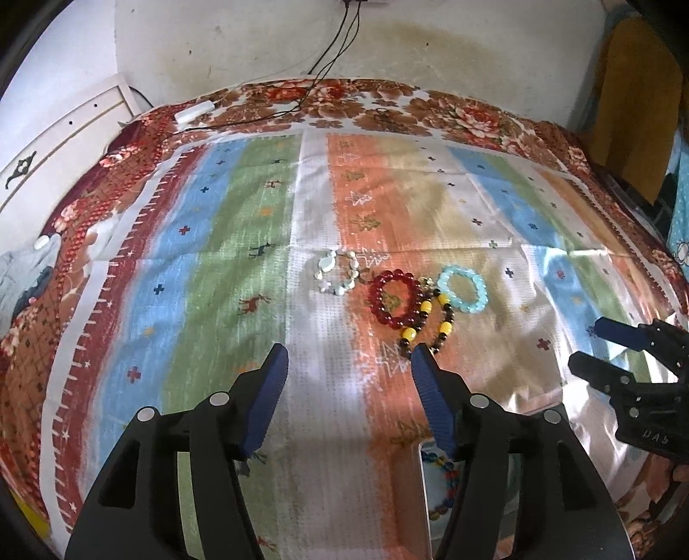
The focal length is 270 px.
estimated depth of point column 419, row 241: 35.4 cm
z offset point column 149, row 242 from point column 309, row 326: 5.6 cm
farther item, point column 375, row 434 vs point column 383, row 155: point column 383, row 155
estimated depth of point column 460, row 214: 40.1 cm
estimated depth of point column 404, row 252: 34.0 cm
